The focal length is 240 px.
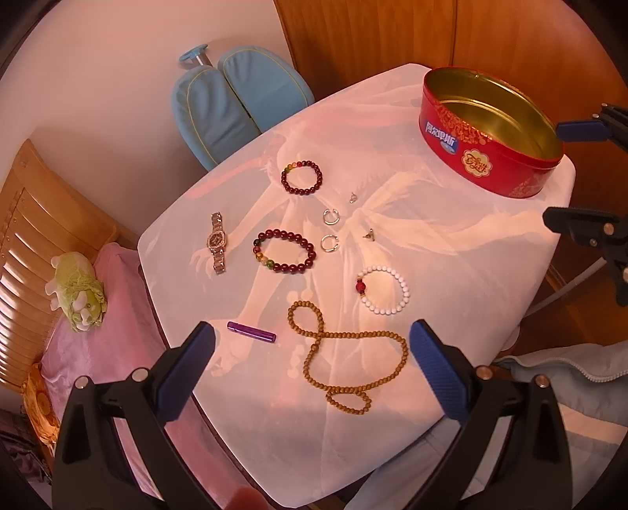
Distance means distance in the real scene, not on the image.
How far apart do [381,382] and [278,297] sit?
0.148m

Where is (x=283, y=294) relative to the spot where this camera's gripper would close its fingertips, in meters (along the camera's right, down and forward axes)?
(-0.032, 0.007, 0.141)

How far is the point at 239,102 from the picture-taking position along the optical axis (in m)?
0.602

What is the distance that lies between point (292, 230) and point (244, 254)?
69mm

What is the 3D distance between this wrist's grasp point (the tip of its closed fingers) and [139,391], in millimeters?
95

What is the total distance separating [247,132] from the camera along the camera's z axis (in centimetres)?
67.0

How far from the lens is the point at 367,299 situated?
0.249 m

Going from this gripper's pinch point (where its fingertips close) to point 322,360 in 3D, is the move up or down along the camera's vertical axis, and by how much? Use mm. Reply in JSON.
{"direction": "down", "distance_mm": 73}

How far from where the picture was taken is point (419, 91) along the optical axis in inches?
15.03

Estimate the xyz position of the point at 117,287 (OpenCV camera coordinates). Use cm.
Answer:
(-64.9, 10.0, 60.6)

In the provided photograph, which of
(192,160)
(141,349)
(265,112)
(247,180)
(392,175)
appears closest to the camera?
(392,175)

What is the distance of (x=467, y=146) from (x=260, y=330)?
0.343 metres

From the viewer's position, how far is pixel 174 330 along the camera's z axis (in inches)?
11.04

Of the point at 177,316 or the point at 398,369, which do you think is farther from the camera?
the point at 177,316

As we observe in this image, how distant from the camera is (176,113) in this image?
0.494 m

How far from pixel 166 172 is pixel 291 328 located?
3.137 feet

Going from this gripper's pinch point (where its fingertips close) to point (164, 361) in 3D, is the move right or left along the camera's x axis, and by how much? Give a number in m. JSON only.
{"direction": "left", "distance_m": 0.055}

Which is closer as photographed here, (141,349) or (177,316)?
(177,316)

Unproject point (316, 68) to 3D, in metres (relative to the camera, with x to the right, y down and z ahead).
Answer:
(0.018, -0.802, 0.794)

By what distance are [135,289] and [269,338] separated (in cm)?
68.0

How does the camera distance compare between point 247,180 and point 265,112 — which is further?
point 265,112

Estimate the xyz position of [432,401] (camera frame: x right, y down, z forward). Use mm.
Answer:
(124, 148, 192)

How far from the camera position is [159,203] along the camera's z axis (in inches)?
36.27

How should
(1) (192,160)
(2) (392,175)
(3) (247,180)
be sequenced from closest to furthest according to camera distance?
(2) (392,175) → (3) (247,180) → (1) (192,160)

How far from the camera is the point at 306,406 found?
8.56 inches

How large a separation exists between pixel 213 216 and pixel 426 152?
1.096ft

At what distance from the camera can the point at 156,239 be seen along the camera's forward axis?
350 mm
